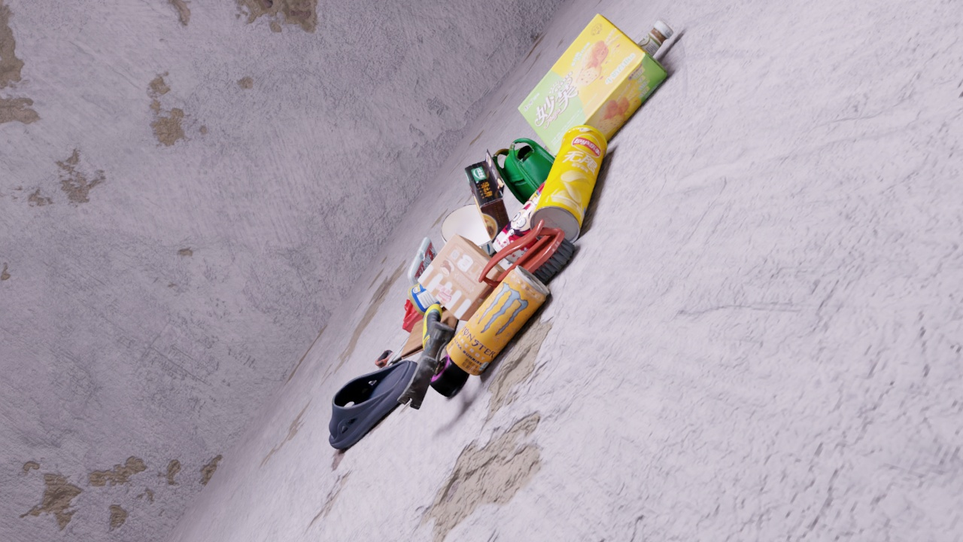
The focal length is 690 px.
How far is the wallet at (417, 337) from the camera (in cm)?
120.0
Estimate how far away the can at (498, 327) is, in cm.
88.8
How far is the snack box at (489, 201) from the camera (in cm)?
120.2
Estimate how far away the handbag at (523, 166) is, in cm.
117.2
